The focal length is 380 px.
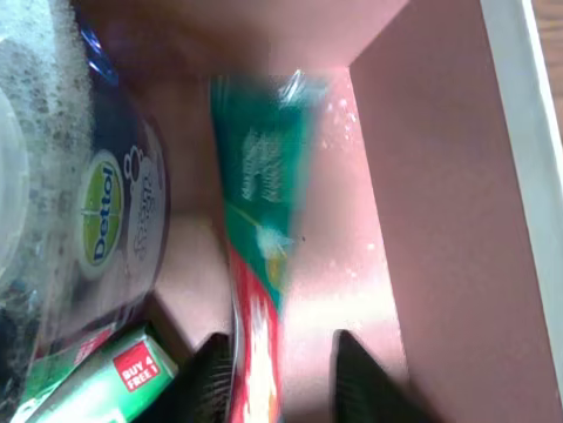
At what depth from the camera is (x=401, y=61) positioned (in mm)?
135

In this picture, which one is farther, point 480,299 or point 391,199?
point 391,199

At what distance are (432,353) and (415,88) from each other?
10.1 cm

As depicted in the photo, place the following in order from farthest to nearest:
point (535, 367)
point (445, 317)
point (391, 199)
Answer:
point (391, 199) > point (445, 317) > point (535, 367)

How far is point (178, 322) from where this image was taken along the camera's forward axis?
153mm

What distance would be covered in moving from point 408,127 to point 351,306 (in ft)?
0.263

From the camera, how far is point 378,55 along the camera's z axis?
0.148 meters

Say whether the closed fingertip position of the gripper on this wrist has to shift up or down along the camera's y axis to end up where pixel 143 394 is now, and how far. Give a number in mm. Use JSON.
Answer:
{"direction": "down", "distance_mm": 26}

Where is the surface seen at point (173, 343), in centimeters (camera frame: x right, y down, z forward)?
(-4.4, 5.3, 15.2)

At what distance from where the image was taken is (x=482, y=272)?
0.385ft

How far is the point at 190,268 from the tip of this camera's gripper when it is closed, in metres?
0.069

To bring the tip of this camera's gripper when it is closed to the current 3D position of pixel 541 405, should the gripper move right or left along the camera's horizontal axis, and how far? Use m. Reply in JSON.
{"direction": "right", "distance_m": 0.075}

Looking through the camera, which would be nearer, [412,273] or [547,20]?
[412,273]

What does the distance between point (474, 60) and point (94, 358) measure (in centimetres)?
14.5

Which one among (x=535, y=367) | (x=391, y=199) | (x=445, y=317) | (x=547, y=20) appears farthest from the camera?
(x=547, y=20)

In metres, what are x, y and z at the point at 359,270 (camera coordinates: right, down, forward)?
(0.035, 0.027, 0.172)

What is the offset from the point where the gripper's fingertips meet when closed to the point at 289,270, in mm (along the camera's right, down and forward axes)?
(7, -9, 69)

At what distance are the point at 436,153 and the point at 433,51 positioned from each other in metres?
0.032

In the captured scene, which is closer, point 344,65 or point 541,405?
point 541,405

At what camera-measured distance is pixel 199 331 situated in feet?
0.508

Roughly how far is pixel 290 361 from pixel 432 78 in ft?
0.401

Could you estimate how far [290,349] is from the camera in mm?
163

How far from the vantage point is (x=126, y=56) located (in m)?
0.151

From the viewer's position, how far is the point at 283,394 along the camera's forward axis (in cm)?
16.1

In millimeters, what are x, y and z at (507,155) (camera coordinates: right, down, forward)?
(58, -14, 100)

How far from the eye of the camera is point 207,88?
0.160m

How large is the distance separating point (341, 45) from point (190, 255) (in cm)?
10.5
